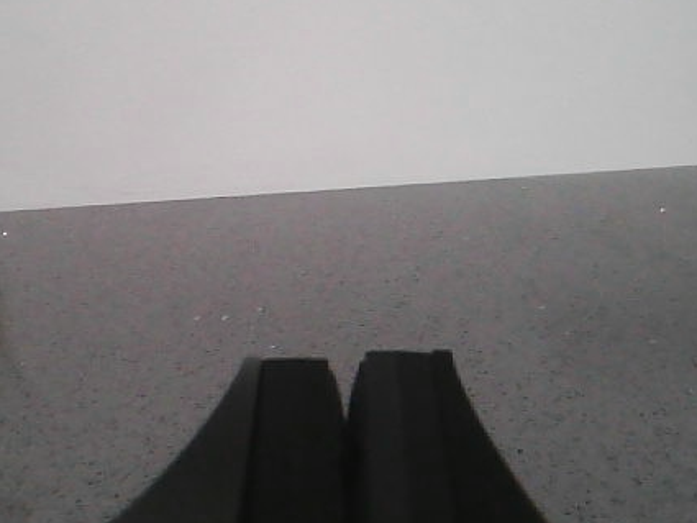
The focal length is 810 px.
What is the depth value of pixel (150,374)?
~43.5 centimeters
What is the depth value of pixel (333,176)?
~73.4 centimeters
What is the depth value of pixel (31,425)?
~39.6 centimeters
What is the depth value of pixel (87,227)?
~67.3 centimeters
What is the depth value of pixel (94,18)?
~68.4 centimeters
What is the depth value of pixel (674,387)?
~38.9 centimeters
